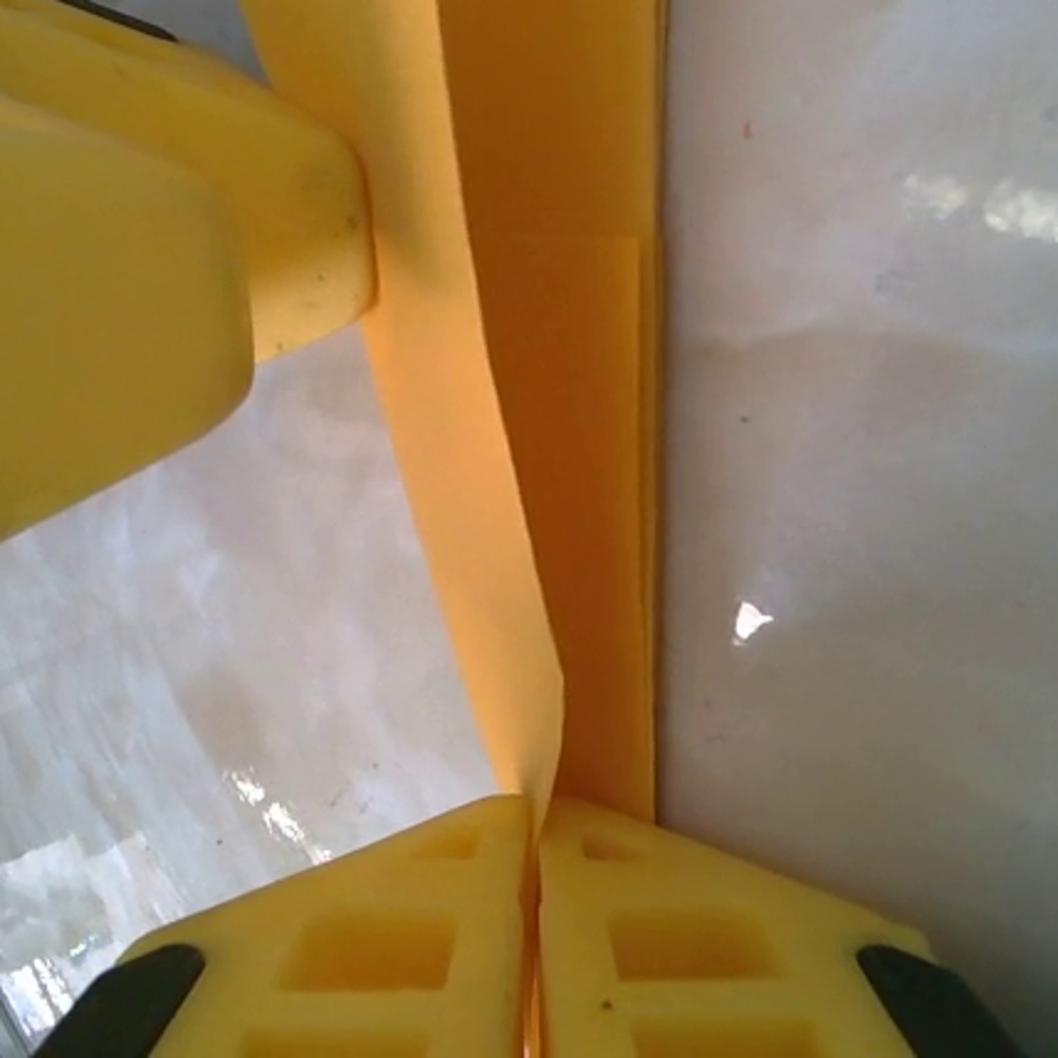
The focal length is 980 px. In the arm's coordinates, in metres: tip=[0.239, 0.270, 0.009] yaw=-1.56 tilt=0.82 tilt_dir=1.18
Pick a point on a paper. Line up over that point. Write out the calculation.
Paper: at (532, 119)
Where the gripper would land: (548, 837)
Offset right in the image ≈ 0.008 m
Offset up in the image ≈ 0.065 m
Image right, in the arm's axes = (cos(yaw), sin(yaw)) = (cos(-1.56), sin(-1.56)) = (0.011, -1.000)
Image up, in the arm's axes = (-sin(yaw), cos(yaw)) = (1.000, 0.011)
Move = offset right · image right + offset up · image up = 0.008 · (0.011, -1.000) + 0.065 · (1.000, 0.011) = (0.065, -0.007) m
Goal = tip + move = (0.239, 0.270) + (0.065, -0.007) = (0.304, 0.263) m
Distance to move = √(0.065² + (-0.007)²) = 0.065 m
Lined up before the move (within 0.02 m)? 0.065 ≥ 0.02, so no
